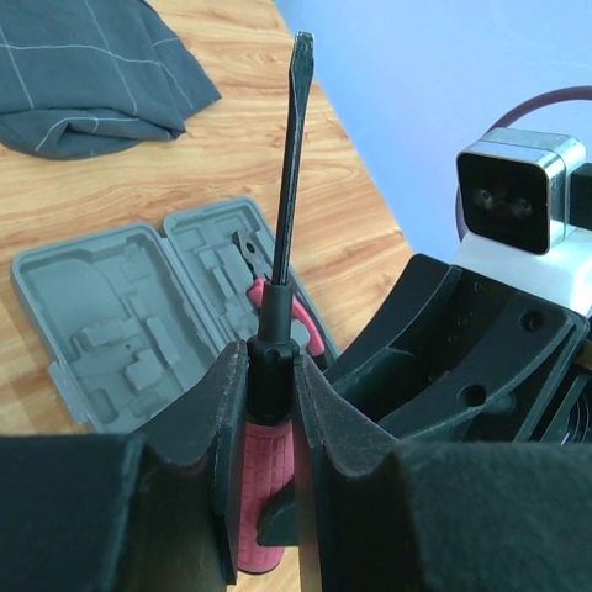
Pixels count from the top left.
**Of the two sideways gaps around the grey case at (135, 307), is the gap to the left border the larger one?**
no

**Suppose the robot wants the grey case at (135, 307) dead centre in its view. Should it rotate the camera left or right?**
left

